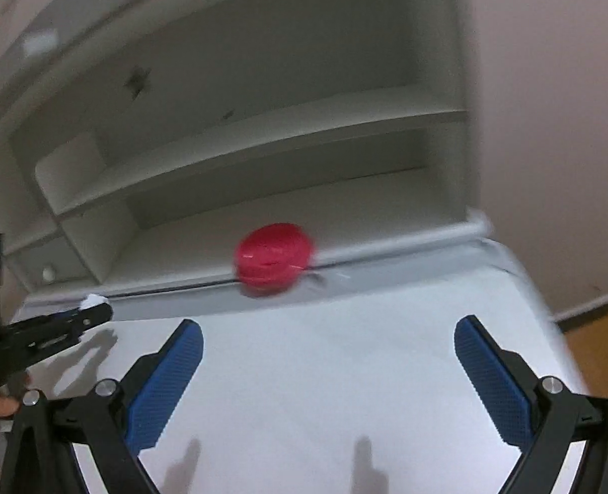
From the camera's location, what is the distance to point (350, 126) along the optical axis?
0.245 meters

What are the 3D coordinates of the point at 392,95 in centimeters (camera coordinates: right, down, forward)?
(9.5, -16.6, 30.1)

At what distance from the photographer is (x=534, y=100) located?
0.324 metres

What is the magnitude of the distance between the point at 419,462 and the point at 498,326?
123mm

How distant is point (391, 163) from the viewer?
1.369ft

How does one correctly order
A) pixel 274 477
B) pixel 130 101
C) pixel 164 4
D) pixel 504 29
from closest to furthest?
pixel 274 477 < pixel 164 4 < pixel 504 29 < pixel 130 101

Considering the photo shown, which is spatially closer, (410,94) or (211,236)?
(410,94)

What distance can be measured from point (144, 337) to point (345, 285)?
0.222 m

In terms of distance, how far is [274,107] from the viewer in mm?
371

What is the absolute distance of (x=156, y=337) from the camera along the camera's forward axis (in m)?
0.292

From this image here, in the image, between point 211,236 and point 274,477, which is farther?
point 211,236

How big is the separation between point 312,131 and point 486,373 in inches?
8.96

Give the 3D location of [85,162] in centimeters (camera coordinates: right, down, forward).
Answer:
(-32.8, -12.1, 36.4)

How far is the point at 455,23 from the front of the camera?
19.9 centimetres

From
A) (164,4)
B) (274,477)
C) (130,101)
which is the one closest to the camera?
(274,477)

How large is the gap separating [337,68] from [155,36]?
24.5 cm

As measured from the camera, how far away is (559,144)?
0.361 meters

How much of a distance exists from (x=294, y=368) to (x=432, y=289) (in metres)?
0.135

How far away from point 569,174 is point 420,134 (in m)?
0.316

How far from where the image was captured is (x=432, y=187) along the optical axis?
37.1cm

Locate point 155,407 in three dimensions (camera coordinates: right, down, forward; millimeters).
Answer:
(-43, 45, 72)

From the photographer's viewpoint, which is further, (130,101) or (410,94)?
(130,101)

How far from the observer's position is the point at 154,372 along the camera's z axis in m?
0.076
